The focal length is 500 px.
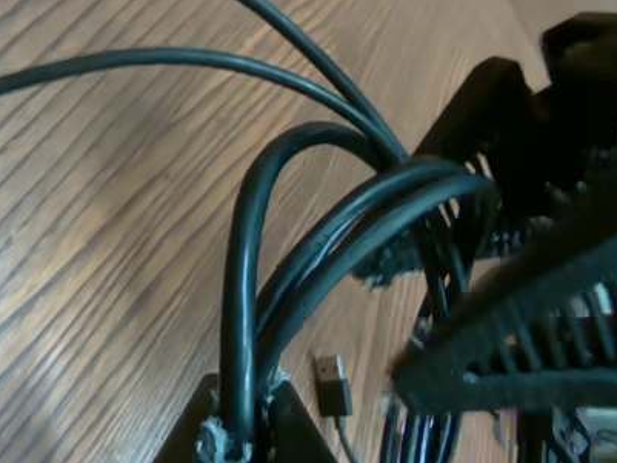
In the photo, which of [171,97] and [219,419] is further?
[171,97]

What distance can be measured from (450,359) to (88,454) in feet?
0.430

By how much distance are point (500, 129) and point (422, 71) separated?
33.8 centimetres

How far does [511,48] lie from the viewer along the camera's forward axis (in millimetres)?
729

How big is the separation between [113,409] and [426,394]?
12.0 centimetres

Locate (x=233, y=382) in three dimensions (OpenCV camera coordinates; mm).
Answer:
(-12, 24, 80)

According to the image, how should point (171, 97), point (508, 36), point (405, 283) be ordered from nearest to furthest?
point (171, 97) < point (405, 283) < point (508, 36)

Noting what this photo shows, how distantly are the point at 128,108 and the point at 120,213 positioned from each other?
5.0cm

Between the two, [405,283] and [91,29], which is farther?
[405,283]

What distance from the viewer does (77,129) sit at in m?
0.194

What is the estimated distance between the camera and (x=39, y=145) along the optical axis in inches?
7.09

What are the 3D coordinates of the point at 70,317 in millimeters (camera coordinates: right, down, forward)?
(-87, 31, 174)

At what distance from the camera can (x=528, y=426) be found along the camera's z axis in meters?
0.419

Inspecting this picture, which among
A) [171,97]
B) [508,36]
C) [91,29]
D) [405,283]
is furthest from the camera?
[508,36]

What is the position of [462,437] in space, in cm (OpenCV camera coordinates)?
(10.5, 14.2, 35.8)

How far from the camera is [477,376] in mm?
114

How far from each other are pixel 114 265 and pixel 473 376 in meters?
0.139

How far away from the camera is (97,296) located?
18.4 cm

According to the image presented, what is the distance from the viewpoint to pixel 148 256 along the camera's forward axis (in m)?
0.205

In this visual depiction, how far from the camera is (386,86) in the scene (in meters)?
0.410

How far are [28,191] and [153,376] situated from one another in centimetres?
8.5

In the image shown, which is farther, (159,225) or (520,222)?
(159,225)

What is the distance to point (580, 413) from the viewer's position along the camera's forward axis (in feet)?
1.458
